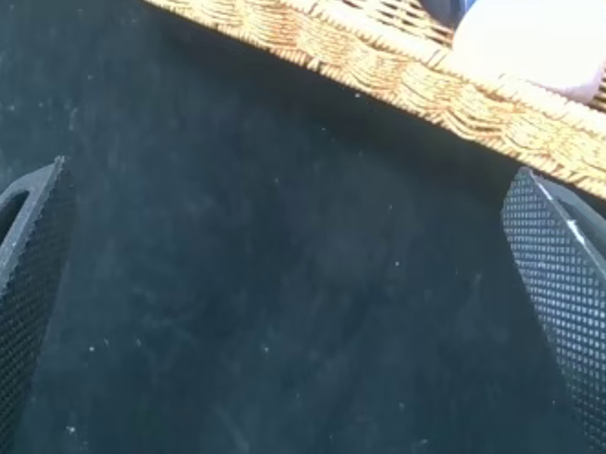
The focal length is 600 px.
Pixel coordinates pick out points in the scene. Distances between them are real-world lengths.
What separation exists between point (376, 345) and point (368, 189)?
7.7cm

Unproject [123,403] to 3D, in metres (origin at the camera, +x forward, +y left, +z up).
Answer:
(0.291, 0.090, -0.088)

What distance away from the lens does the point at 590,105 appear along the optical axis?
301 millimetres

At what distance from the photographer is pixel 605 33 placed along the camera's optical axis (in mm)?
253

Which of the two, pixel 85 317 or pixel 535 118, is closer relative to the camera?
pixel 535 118

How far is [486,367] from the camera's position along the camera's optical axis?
0.936 ft

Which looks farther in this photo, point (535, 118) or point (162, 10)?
point (162, 10)

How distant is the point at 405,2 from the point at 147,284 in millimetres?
200

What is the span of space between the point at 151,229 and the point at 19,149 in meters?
0.093

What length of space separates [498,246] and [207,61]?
180 millimetres

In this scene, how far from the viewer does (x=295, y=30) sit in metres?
0.288

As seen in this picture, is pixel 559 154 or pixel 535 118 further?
pixel 559 154

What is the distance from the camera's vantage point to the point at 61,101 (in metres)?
0.324

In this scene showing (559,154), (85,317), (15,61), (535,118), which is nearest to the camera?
(535,118)

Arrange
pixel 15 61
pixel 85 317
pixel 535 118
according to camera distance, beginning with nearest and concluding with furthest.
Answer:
pixel 535 118 < pixel 85 317 < pixel 15 61

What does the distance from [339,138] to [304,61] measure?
0.045m

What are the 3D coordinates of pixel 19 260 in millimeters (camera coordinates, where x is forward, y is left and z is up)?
(90, 45, -5)

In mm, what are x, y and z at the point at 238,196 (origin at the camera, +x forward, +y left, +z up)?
(308, 34, 16)

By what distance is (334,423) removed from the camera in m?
0.284

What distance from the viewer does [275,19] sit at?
285 mm

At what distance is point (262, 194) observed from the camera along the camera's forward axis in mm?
308

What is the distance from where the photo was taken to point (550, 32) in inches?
9.92

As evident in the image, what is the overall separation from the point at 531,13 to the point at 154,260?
0.208 m
